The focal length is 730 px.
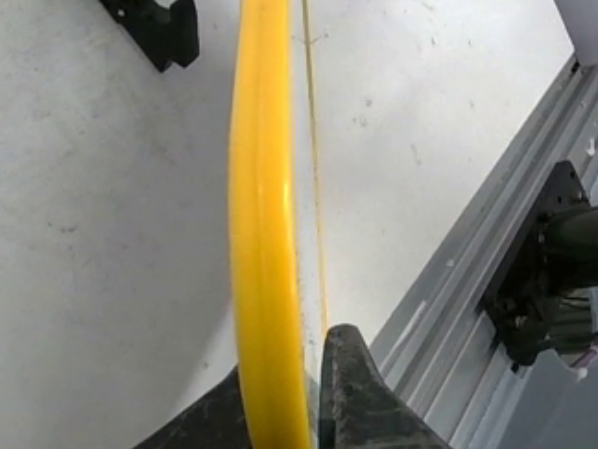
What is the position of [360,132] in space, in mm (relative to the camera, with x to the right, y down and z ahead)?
(38, -56, 445)

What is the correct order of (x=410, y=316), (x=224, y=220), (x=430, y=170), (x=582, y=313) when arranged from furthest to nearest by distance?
(x=582, y=313)
(x=430, y=170)
(x=410, y=316)
(x=224, y=220)

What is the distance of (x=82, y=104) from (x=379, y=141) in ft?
0.656

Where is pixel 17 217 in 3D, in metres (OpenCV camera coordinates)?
(-0.109, -0.003, 0.287)

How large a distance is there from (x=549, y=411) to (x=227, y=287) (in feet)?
1.057

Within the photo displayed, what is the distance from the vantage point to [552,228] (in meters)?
0.551

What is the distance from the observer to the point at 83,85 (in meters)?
0.319

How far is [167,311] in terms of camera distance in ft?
1.070

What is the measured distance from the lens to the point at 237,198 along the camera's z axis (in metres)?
0.067

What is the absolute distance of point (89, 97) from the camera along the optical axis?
1.047 ft

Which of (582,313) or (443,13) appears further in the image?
(582,313)

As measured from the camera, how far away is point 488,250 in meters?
0.521

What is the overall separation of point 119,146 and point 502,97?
357 mm

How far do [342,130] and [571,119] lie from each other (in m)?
0.324

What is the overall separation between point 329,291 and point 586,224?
0.238 meters

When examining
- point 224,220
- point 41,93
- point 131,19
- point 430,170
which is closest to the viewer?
point 41,93

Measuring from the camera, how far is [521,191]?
57.0 centimetres

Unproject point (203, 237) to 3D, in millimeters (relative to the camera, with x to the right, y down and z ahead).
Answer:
(-45, 6, 348)

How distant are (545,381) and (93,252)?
38.6 centimetres

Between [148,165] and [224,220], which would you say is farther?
[224,220]

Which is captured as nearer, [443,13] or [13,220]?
[13,220]

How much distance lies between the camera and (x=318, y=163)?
414 mm

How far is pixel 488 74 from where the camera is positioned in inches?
22.42
